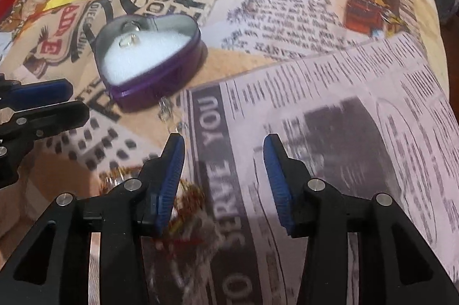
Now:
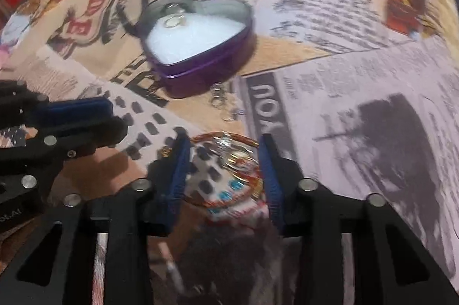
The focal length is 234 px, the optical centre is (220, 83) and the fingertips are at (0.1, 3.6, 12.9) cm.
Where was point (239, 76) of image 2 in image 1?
[186, 89]
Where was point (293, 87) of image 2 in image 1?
[237, 99]
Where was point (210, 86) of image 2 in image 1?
[159, 100]
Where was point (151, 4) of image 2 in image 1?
[110, 24]
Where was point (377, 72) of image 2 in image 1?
[329, 77]
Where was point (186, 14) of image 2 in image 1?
[140, 31]
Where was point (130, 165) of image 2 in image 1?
[90, 175]
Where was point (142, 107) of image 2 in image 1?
[98, 122]
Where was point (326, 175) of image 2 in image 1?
[265, 185]
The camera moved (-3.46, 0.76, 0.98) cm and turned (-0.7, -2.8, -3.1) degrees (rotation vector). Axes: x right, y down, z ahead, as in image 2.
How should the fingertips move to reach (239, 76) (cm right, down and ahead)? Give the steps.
Same point in image 1: (186, 89)
Lens distortion: small
With the camera's turn undone = (186, 89) rotated by (0.7, 2.8, 3.1) degrees = (197, 85)
Disparity in x = 197 − 239 = -42 px
Pixels from centre = 197 − 220 = -23 px
Depth = (focal length × move right − pixels from centre × move ahead) ÷ disparity = (234 × (-3.46) − (-23) × 0.98) ÷ (-42) = (-809.64 − (-22.54)) ÷ (-42) = -787.1 ÷ (-42) = 18.7 cm
Right of the camera = (x − centre x) × depth ÷ focal length = (239 − 220) × 18.7 ÷ 234 = 1.5 cm
Down from the camera = (y − centre y) × depth ÷ focal length = (76 − 83) × 18.7 ÷ 234 = -0.6 cm
Offset = (right, down, depth) − fingertips = (1.5, -0.6, 18.7) − (0.1, 3.6, 12.9) = (1.4, -4.2, 5.8) cm
Between the fingers? no
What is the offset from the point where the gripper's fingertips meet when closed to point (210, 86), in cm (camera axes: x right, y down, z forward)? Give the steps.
Same point in image 1: (159, 100)
Lens distortion: small
With the camera's turn undone = (159, 100) rotated by (0.7, 2.8, 3.1) degrees = (170, 94)
Disparity in x = 170 − 210 = -40 px
Pixels from centre = 170 − 220 = -50 px
Depth = (focal length × move right − pixels from centre × move ahead) ÷ disparity = (234 × (-3.46) − (-50) × 0.98) ÷ (-40) = (-809.64 − (-49)) ÷ (-40) = -760.64 ÷ (-40) = 19.0 cm
Right of the camera = (x − centre x) × depth ÷ focal length = (210 − 220) × 19.0 ÷ 234 = -0.8 cm
Down from the camera = (y − centre y) × depth ÷ focal length = (86 − 83) × 19.0 ÷ 234 = 0.2 cm
Offset = (right, down, depth) − fingertips = (-0.8, 0.2, 19.0) − (0.1, 3.6, 12.9) = (-0.9, -3.4, 6.1) cm
Between the fingers? no
